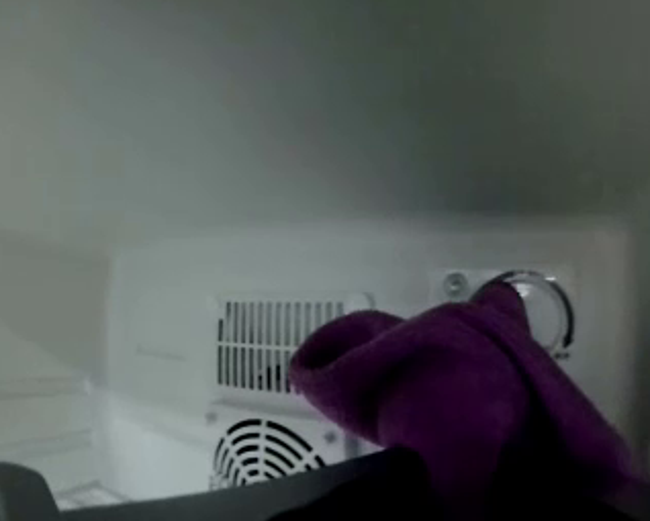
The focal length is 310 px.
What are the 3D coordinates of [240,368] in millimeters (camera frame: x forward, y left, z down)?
(160, 45, 53)

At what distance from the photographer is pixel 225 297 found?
17.2cm

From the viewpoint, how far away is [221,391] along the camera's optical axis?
0.164 m

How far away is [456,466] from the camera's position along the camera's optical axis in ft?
0.229

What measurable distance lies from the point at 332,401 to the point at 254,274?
0.084 m

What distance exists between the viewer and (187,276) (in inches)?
7.49

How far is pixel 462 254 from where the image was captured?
0.110m

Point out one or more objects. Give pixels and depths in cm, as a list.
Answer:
- dial [548, 305]: 8.9 cm
- fan [266, 454]: 14.0 cm
- purple cloth [483, 411]: 7.0 cm

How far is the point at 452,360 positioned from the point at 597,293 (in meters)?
0.063

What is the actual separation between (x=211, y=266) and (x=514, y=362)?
160 mm

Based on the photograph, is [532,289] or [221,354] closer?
[532,289]

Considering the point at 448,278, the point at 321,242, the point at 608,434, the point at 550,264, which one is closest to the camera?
the point at 608,434

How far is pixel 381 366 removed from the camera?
9.0 cm

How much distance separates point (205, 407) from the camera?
170 millimetres

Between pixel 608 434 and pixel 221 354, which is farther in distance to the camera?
pixel 221 354

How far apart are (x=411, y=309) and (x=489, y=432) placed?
0.058m

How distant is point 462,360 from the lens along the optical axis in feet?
0.252

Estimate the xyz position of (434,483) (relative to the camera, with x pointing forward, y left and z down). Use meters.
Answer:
(0.073, -0.027, 0.066)
